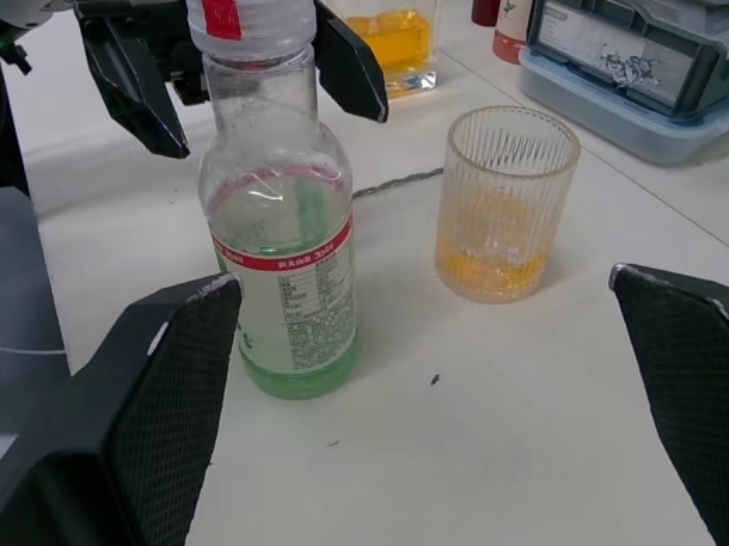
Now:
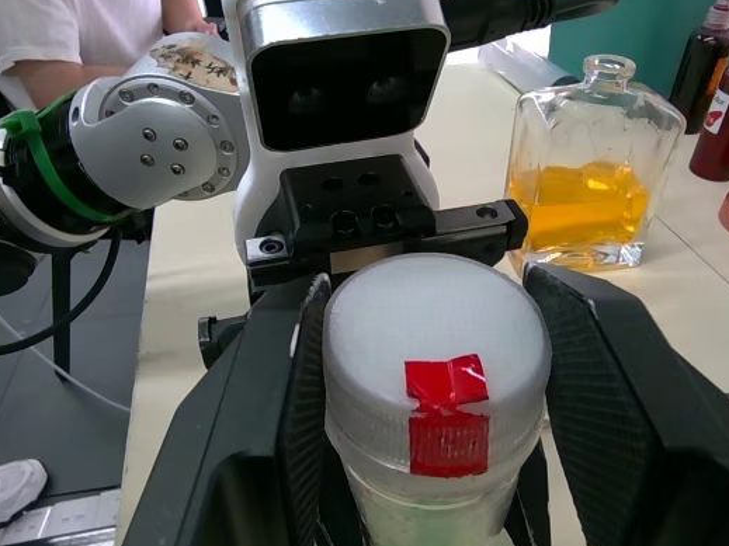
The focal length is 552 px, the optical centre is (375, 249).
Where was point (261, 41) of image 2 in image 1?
out of view
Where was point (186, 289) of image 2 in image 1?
[65, 153]
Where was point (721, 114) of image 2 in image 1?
out of view
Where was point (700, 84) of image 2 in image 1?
out of view
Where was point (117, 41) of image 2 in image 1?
out of view
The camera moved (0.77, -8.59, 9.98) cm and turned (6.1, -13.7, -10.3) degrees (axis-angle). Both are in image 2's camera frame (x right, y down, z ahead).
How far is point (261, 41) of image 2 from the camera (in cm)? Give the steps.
Match in image 1: out of view, so can't triangulate
Depth: about 9.6 cm
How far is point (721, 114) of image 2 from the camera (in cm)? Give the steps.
Match in image 1: out of view, so can't triangulate
Depth: about 44.7 cm
